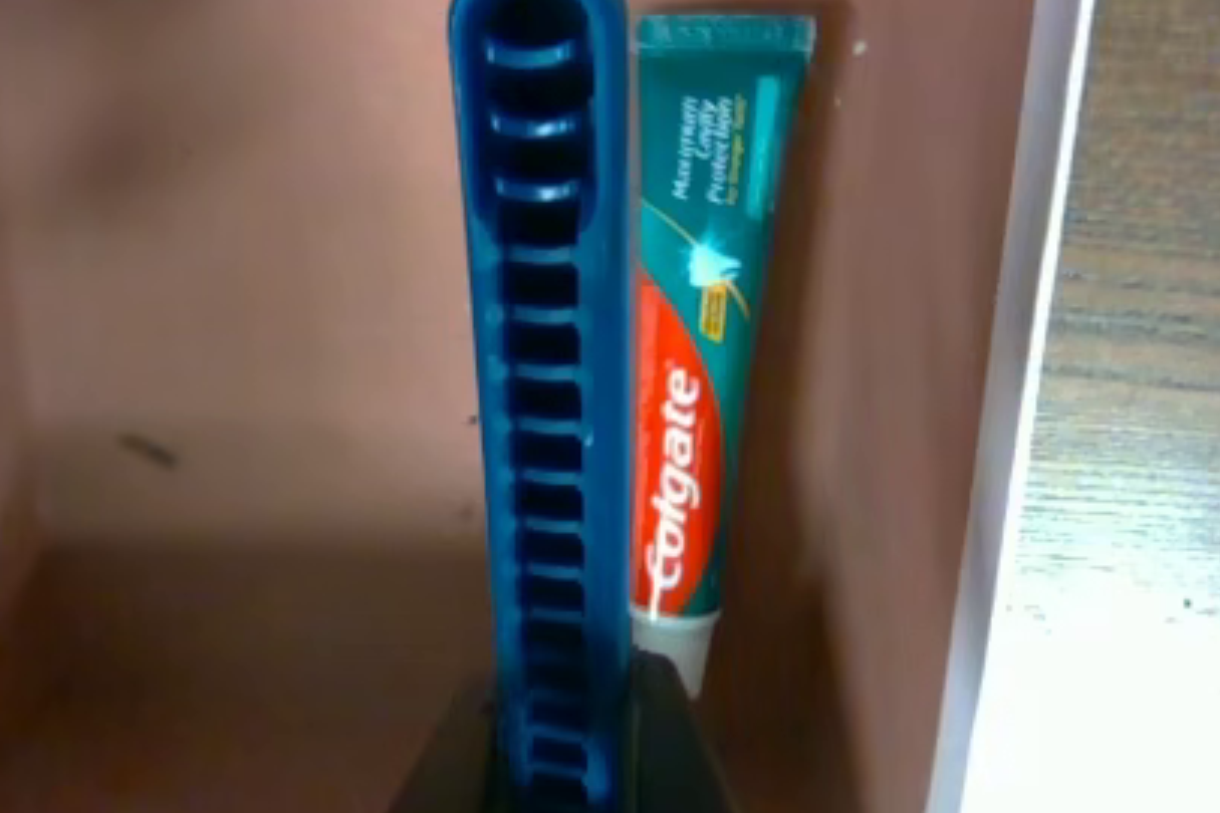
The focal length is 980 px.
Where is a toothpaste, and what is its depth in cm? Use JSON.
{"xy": [724, 61], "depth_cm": 19.2}
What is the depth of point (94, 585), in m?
0.247
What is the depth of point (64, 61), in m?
0.214
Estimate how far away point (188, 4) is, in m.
0.209
